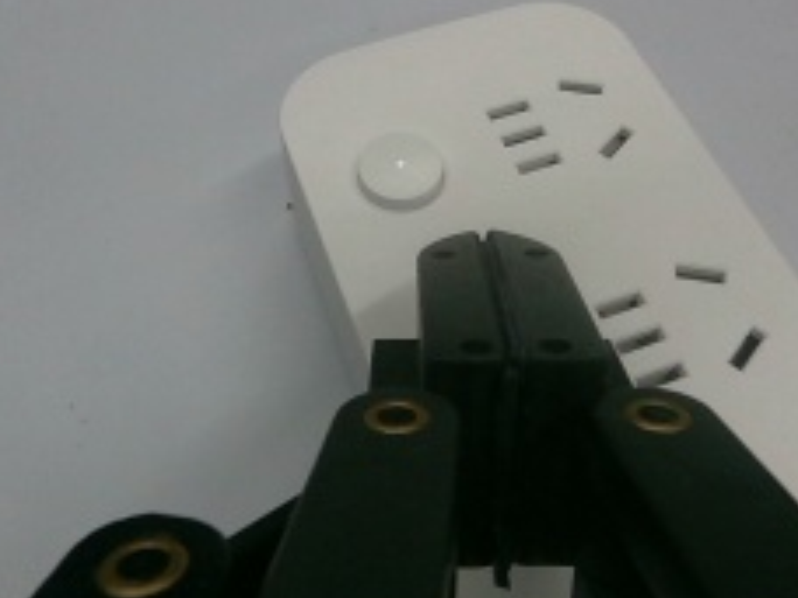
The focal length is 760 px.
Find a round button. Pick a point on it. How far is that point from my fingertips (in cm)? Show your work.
Where the fingertips would meet: pixel (495, 349), depth ≈ 11.2 cm
Round button: pixel (397, 169), depth ≈ 12.8 cm
Ahead = object depth − fingertip depth = 12.8 − 11.2 = 1.6 cm
Right of the fingertips ≈ -1.5 cm
Down from the fingertips ≈ -3.0 cm
Straight-line distance = √(ahead² + right² + down²) = √(1.6² + (-1.5)² + (-3.0)²) = 3.7 cm
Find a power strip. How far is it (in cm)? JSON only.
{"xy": [495, 120], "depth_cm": 13.6}
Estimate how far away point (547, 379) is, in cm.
8.0
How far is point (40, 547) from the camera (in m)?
0.131
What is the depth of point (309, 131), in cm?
13.4
